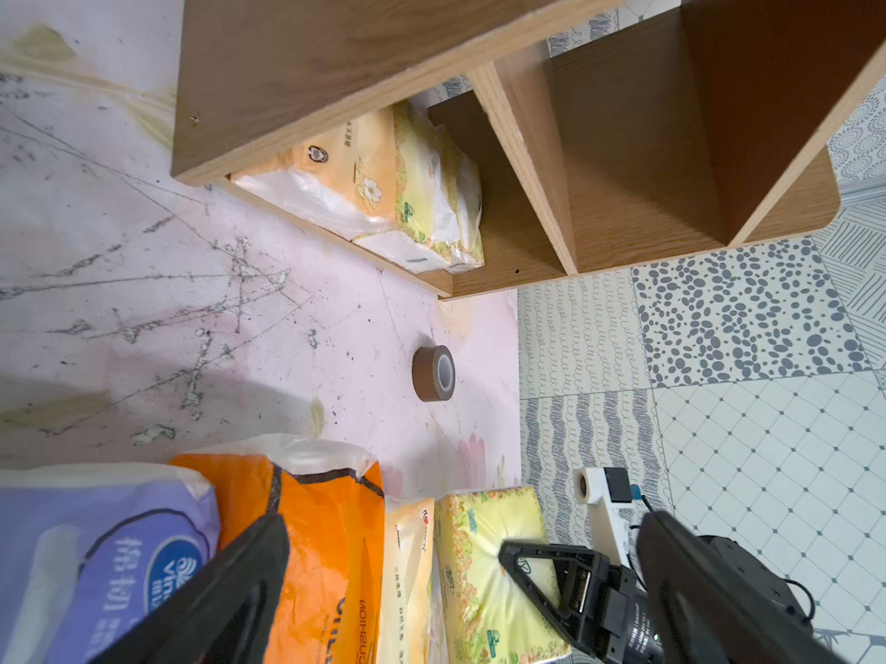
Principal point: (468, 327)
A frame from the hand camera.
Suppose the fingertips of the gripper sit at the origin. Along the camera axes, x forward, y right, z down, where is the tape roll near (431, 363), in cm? (29.4, -3.3, -1.2)
